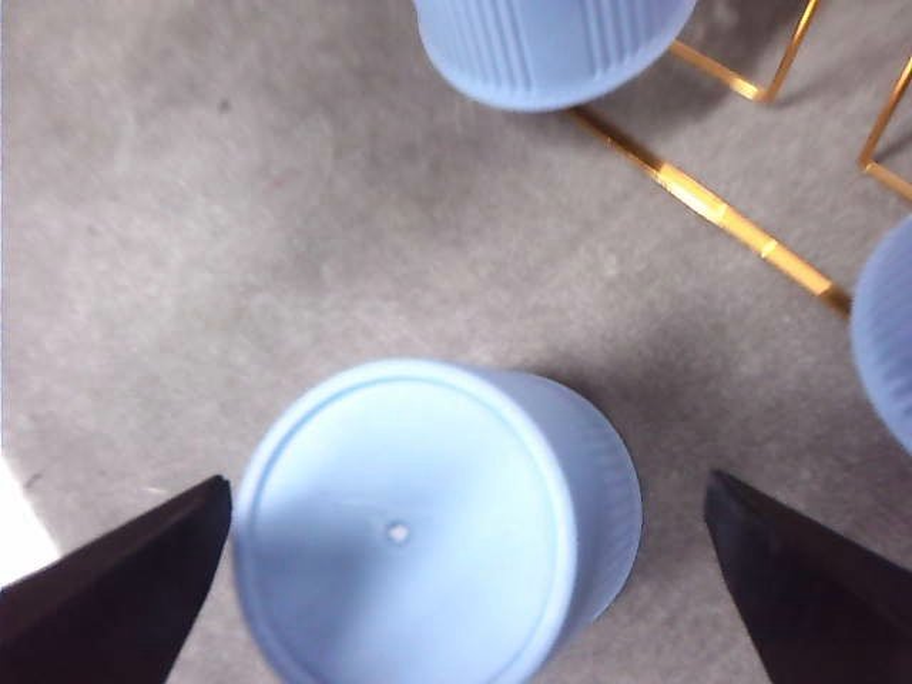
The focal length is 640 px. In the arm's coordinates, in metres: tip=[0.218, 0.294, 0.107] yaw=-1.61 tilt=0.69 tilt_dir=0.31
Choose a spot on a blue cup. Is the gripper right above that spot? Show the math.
Blue cup: pixel (527, 56)
Where the gripper would land: (472, 494)
Offset right in the picture ≈ 0.011 m
Offset up in the picture ≈ 0.099 m
Picture right, in the arm's axes = (cos(yaw), sin(yaw)) = (cos(-1.61), sin(-1.61)) = (-0.039, -0.999)
Picture up, in the arm's axes = (-sin(yaw), cos(yaw)) = (0.999, -0.039)
Move = offset right · picture right + offset up · picture up = 0.011 · (-0.039, -0.999) + 0.099 · (0.999, -0.039) = (0.098, -0.015) m
New position = tip + move = (0.218, 0.294) + (0.098, -0.015) = (0.316, 0.279) m
Distance to move = √(0.098² + (-0.015)²) = 0.099 m
Lined up (within 0.02 m)? 0.099 ≥ 0.02, so no
